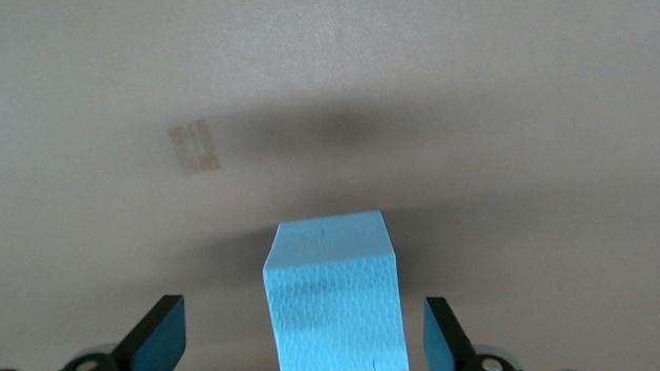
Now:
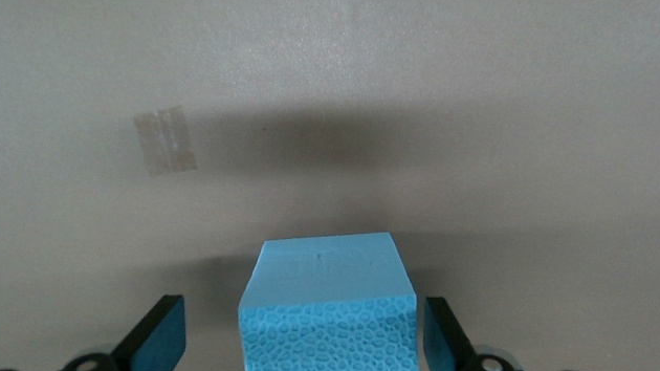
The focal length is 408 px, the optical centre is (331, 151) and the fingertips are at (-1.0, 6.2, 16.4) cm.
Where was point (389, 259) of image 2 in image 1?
[377, 230]
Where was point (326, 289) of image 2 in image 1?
[329, 253]
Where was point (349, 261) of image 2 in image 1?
[348, 232]
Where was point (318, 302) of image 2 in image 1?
[322, 263]
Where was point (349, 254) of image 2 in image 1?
[346, 229]
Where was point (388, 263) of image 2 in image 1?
[376, 233]
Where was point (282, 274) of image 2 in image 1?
[294, 246]
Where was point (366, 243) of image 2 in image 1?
[360, 220]
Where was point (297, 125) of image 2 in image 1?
[300, 125]
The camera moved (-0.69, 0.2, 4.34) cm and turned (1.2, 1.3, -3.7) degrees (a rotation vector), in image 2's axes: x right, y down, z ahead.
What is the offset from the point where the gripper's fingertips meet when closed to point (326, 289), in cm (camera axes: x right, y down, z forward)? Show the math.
In image 1: (329, 253)
Lens distortion: small
Without the rotation = (329, 253) rotated by (-1.2, -1.3, 3.7) degrees = (313, 262)
Disparity in y = 262 − 289 = -27 px
Pixels from centre = 262 − 151 = 111 px
Depth = (focal length × move down − pixels from centre × move ahead) ÷ disparity = (408 × 0.2 − 111 × 4.34) ÷ (-27) = (81.6 − 481.74) ÷ (-27) = -400.14 ÷ (-27) = 14.8 cm
Right of the camera = (x − centre x) × depth ÷ focal length = (326 − 331) × 14.8 ÷ 408 = -0.2 cm
Down from the camera = (y − centre y) × depth ÷ focal length = (289 − 151) × 14.8 ÷ 408 = 5.0 cm
From the fingertips = (right, down, depth) − fingertips = (-0.2, 5.0, 14.8) − (-1.0, 6.2, 16.4) = (0.8, -1.2, -1.6) cm
Is that point where the fingertips would close? maybe
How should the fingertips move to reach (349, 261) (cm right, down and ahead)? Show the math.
In image 1: (348, 232)
Lens distortion: small
Without the rotation = (348, 232) rotated by (-1.2, -1.3, 3.7) degrees = (333, 242)
Disparity in y = 242 − 261 = -19 px
Pixels from centre = 242 − 151 = 91 px
Depth = (focal length × move down − pixels from centre × move ahead) ÷ disparity = (408 × 0.2 − 91 × 4.34) ÷ (-19) = (81.6 − 394.94) ÷ (-19) = -313.34 ÷ (-19) = 16.5 cm
Right of the camera = (x − centre x) × depth ÷ focal length = (349 − 331) × 16.5 ÷ 408 = 0.7 cm
Down from the camera = (y − centre y) × depth ÷ focal length = (261 − 151) × 16.5 ÷ 408 = 4.4 cm
From the fingertips = (right, down, depth) − fingertips = (0.7, 4.4, 16.5) − (-1.0, 6.2, 16.4) = (1.7, -1.8, 0.1) cm
Is that point where the fingertips would close? maybe
